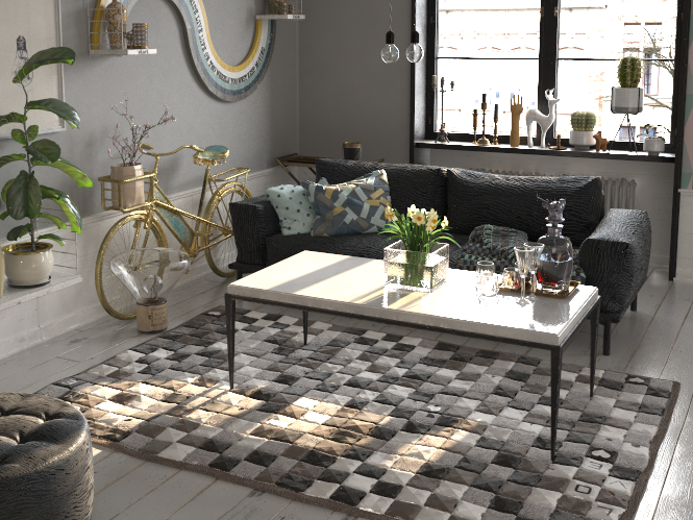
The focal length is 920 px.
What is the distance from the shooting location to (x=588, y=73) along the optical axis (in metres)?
36.1

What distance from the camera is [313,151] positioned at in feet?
23.2

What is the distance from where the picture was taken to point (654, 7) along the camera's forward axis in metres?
34.5

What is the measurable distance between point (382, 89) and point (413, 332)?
233cm

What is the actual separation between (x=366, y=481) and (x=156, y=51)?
3109 millimetres

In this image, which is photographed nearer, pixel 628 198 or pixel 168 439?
pixel 168 439

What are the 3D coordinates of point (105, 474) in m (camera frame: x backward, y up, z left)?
(-3.43, -0.78, 0.89)

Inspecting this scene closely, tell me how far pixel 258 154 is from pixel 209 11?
1.17m

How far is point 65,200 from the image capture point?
4430mm

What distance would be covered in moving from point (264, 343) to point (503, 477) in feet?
5.58

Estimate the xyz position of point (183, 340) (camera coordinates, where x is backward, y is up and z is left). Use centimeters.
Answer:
(-481, -42, 85)

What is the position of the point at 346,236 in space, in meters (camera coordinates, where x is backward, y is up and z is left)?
(-5.42, 0.14, 0.00)

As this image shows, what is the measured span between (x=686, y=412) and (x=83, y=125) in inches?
129

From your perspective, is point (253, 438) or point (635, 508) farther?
point (253, 438)

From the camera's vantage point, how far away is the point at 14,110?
4411 millimetres

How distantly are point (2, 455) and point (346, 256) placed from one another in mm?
2109

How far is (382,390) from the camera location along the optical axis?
4208 mm

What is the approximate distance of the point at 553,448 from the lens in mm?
3557

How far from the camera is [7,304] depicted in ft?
13.7

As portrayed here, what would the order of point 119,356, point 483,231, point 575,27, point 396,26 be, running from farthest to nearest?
point 575,27
point 396,26
point 483,231
point 119,356

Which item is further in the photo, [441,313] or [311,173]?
[311,173]

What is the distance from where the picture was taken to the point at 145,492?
3.31 m

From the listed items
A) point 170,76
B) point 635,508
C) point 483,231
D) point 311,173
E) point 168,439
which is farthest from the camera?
point 311,173
